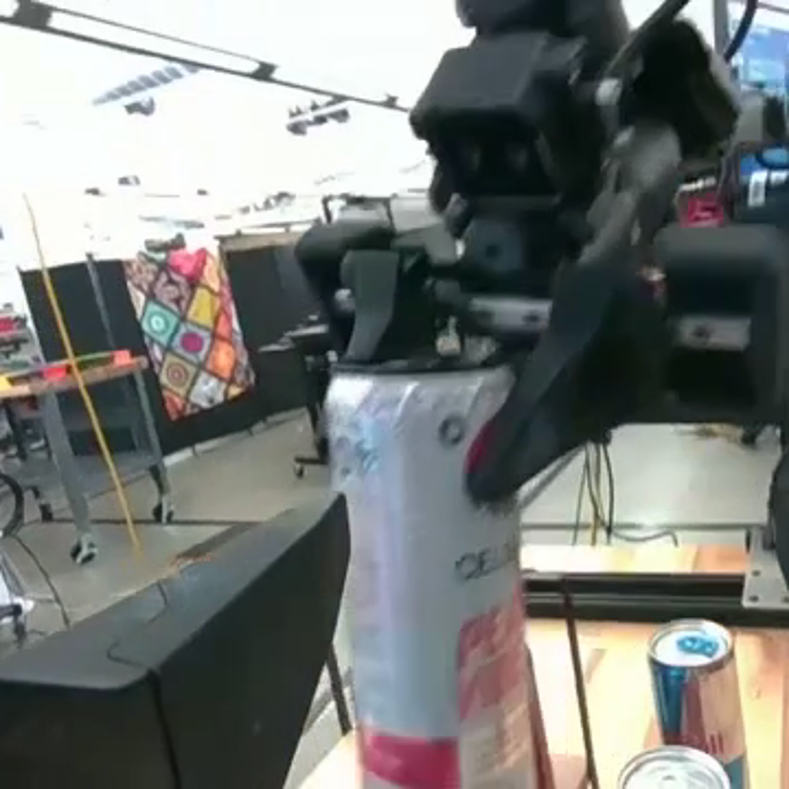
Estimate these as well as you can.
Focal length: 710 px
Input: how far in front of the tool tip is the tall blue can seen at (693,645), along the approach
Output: About 25.9 centimetres
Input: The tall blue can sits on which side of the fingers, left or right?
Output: Right
